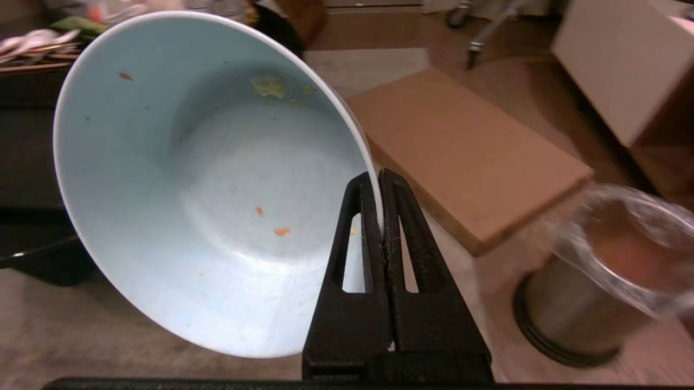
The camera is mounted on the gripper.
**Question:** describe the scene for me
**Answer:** A black gripper is holding a pale blue bowl by its rim, with a few bits of food stuck inside. Behind it on the floor are a flat brown cardboard box and a round bin with a clear plastic liner. There's also a caster-wheeled base near the top and a pale piece of furniture on the right.

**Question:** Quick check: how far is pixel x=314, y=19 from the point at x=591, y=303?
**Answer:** The real-world distance between pixel x=314, y=19 and the point at x=591, y=303 is approximately 5.3 ft.

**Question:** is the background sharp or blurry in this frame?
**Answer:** The background is blurry, especially toward the right side.

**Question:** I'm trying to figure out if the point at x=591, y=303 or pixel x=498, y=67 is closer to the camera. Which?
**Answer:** Between the point at x=591, y=303 and pixel x=498, y=67, the lens is nearest to the point at x=591, y=303.

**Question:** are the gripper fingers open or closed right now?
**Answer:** They're closed, pinching a rim between them.

